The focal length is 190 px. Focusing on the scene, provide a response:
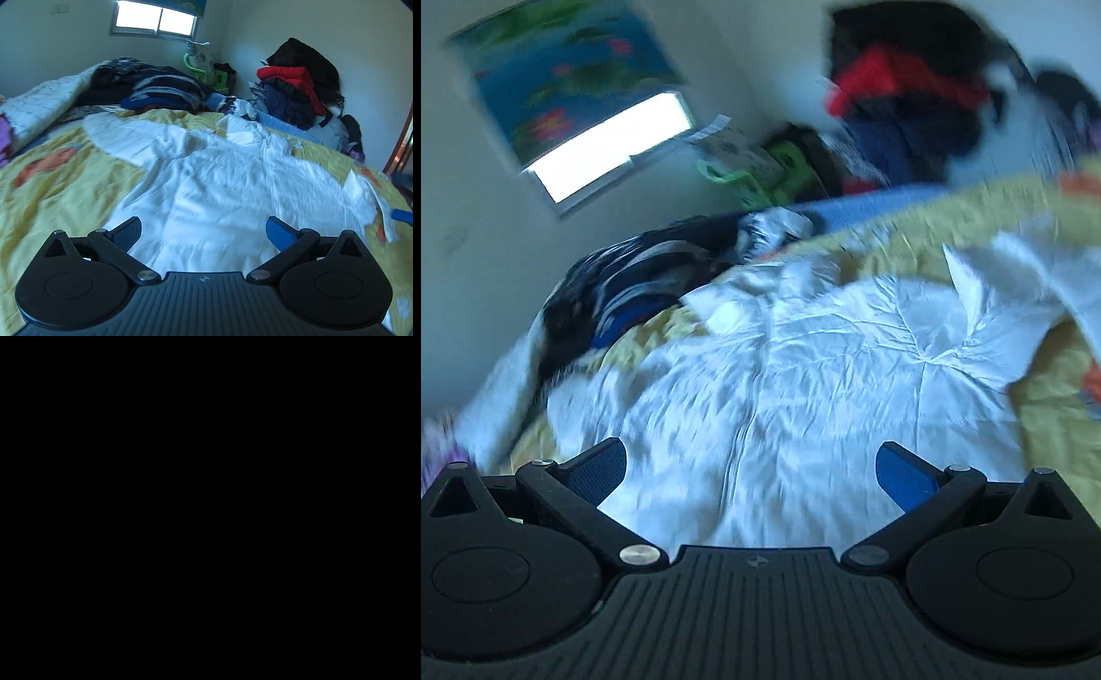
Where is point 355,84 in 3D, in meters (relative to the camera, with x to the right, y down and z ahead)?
(1.619, -0.945, 1.447)

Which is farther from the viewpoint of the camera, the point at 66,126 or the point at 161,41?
the point at 161,41

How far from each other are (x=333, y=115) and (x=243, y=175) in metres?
1.655

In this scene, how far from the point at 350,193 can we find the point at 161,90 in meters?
0.703

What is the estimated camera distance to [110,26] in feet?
4.305

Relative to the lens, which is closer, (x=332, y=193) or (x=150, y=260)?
(x=150, y=260)

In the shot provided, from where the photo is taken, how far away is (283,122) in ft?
2.804

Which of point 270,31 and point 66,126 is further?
point 270,31

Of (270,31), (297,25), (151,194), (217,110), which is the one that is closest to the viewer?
(151,194)

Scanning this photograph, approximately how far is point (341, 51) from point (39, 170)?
2530mm

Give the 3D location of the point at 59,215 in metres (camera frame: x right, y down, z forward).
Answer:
(-0.247, 0.072, 0.255)

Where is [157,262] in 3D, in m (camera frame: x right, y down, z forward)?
(-0.062, 0.118, 0.230)

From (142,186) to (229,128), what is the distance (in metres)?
0.320

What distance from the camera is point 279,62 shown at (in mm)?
1526

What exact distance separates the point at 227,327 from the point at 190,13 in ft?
8.623

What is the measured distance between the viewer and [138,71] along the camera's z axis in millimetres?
767

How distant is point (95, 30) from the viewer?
4.044 ft

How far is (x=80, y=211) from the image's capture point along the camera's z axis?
0.272m

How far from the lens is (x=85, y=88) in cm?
68.0

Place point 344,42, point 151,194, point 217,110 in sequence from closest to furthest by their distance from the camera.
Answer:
point 151,194 < point 217,110 < point 344,42

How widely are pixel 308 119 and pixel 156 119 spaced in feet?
4.685

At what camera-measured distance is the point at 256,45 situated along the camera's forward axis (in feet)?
6.838

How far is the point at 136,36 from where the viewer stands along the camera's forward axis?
1.572m
